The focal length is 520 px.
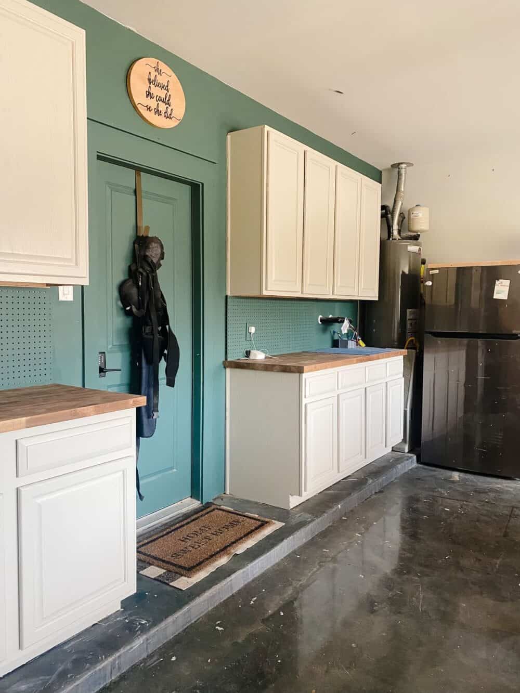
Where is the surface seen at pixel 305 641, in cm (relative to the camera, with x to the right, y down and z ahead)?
(18, 117, 205)

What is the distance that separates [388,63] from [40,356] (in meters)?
2.51

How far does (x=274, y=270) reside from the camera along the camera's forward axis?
3229 mm

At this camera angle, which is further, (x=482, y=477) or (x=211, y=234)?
(x=482, y=477)

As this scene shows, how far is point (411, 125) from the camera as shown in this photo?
13.1ft

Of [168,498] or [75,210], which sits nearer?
[75,210]

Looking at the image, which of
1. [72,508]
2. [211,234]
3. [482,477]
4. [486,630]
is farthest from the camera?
[482,477]

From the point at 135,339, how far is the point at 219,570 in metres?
1.26

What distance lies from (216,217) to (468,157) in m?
2.77

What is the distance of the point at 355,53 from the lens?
289 centimetres

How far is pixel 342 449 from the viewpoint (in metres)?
3.54

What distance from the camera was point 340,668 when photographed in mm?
1897

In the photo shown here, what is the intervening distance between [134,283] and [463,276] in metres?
2.69

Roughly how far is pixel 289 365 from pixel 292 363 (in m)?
0.12

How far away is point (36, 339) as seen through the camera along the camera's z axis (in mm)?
2262

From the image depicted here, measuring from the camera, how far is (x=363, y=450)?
12.6ft

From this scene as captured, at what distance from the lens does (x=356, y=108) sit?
369 cm

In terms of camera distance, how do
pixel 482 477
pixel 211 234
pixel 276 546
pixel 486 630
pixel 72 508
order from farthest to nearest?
pixel 482 477 → pixel 211 234 → pixel 276 546 → pixel 486 630 → pixel 72 508

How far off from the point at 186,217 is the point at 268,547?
76.1 inches

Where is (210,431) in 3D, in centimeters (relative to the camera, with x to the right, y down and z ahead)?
(-31, 54, 326)

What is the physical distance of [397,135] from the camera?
4.23 metres

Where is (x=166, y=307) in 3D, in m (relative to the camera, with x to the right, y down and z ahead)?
(-0.51, -0.21, 2.80)
